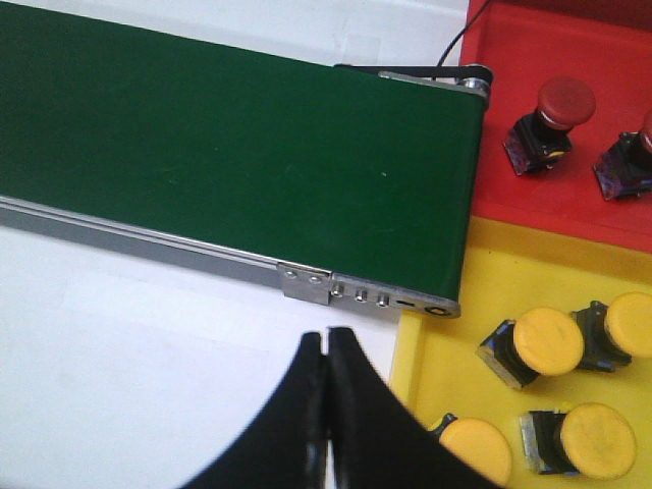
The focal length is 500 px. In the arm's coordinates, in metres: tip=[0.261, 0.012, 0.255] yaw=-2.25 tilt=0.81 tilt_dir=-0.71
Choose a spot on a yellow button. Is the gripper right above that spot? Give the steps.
Yellow button: at (598, 442)
Where the gripper would land: (324, 438)
Error right in the image ≈ 0.141 m
Error up in the image ≈ -0.009 m
Image right, in the arm's axes = (cos(yaw), sin(yaw)) = (cos(-2.25), sin(-2.25)) = (-0.628, -0.778)
Image up, in the arm's axes = (-sin(yaw), cos(yaw)) = (0.778, -0.628)
Move = error right * image right + error up * image up = 0.141 * (-0.628, -0.778) + (-0.009) * (0.778, -0.628) = (-0.096, -0.104) m
Goal = tip + move = (0.261, 0.012) + (-0.096, -0.104) = (0.165, -0.092) m
Length of the move = sqrt((-0.096)^2 + (-0.104)^2) = 0.142 m
Lined up (within 0.02 m)? 0.142 >= 0.02, so no
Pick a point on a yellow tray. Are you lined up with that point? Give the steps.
Yellow tray: at (520, 269)
Where the gripper would land: (324, 438)
Error right in the image ≈ 0.146 m
Error up in the image ≈ 0.113 m
Image right, in the arm's axes = (cos(yaw), sin(yaw)) = (cos(-2.25), sin(-2.25)) = (-0.628, -0.778)
Image up, in the arm's axes = (-sin(yaw), cos(yaw)) = (0.778, -0.628)
Move = error right * image right + error up * image up = 0.146 * (-0.628, -0.778) + 0.113 * (0.778, -0.628) = (-0.004, -0.185) m
Goal = tip + move = (0.261, 0.012) + (-0.004, -0.185) = (0.257, -0.173) m
Length of the move = sqrt((-0.004)^2 + (-0.185)^2) = 0.185 m
Lined up (within 0.02 m)? 0.185 >= 0.02, so no
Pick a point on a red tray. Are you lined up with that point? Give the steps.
Red tray: at (533, 41)
Where the gripper would land: (324, 438)
Error right in the image ≈ 0.192 m
Error up in the image ≈ 0.327 m
Image right, in the arm's axes = (cos(yaw), sin(yaw)) = (cos(-2.25), sin(-2.25)) = (-0.628, -0.778)
Image up, in the arm's axes = (-sin(yaw), cos(yaw)) = (0.778, -0.628)
Move = error right * image right + error up * image up = 0.192 * (-0.628, -0.778) + 0.327 * (0.778, -0.628) = (0.134, -0.355) m
Goal = tip + move = (0.261, 0.012) + (0.134, -0.355) = (0.395, -0.343) m
Length of the move = sqrt(0.134^2 + (-0.355)^2) = 0.379 m
Lined up (within 0.02 m)? 0.379 >= 0.02, so no
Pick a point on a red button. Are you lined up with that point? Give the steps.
Red button: at (566, 102)
Where the gripper would land: (324, 438)
Error right in the image ≈ 0.164 m
Error up in the image ≈ 0.200 m
Image right, in the arm's axes = (cos(yaw), sin(yaw)) = (cos(-2.25), sin(-2.25)) = (-0.628, -0.778)
Image up, in the arm's axes = (-sin(yaw), cos(yaw)) = (0.778, -0.628)
Move = error right * image right + error up * image up = 0.164 * (-0.628, -0.778) + 0.200 * (0.778, -0.628) = (0.053, -0.253) m
Goal = tip + move = (0.261, 0.012) + (0.053, -0.253) = (0.314, -0.241) m
Length of the move = sqrt(0.053^2 + (-0.253)^2) = 0.258 m
Lined up (within 0.02 m)? 0.258 >= 0.02, so no
